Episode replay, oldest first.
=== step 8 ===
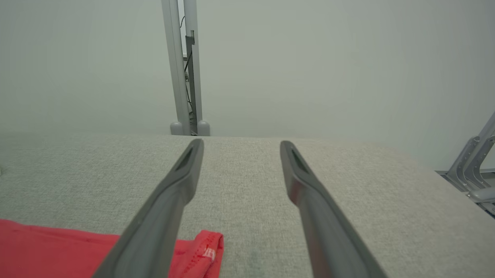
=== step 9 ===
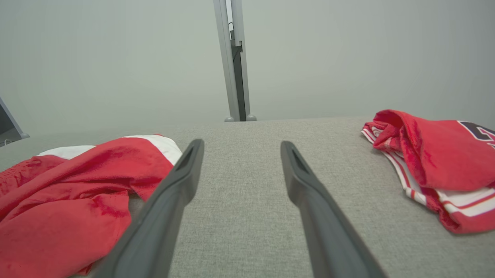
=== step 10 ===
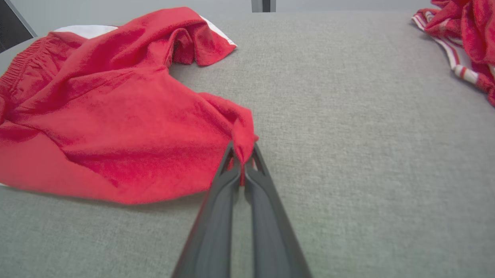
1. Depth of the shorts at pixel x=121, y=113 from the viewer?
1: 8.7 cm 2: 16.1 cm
2
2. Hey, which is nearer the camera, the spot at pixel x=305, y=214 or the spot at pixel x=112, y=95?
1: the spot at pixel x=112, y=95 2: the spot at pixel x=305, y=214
2
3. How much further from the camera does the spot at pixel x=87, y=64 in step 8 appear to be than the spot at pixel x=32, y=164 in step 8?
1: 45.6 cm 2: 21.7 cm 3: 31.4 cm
3
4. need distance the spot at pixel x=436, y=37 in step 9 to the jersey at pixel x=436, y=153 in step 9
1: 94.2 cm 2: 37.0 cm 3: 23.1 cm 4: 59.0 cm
4
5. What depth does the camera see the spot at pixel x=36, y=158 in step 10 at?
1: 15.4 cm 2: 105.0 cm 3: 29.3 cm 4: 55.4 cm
1
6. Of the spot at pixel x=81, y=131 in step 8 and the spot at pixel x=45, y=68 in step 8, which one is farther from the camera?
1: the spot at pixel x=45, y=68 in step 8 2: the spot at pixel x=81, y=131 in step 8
2
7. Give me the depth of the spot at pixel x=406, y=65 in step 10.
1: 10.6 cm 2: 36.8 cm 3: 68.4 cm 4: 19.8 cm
4
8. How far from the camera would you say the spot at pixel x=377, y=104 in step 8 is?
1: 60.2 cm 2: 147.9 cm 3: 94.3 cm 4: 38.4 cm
1
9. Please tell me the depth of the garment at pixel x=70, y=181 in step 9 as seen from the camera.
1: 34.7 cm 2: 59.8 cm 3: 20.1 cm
3
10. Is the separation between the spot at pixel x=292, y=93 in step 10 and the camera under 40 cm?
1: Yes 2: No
1
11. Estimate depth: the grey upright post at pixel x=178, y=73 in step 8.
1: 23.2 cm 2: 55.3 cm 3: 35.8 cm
2
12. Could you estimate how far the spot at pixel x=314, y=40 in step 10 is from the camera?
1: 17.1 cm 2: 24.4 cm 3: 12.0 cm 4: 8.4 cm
2
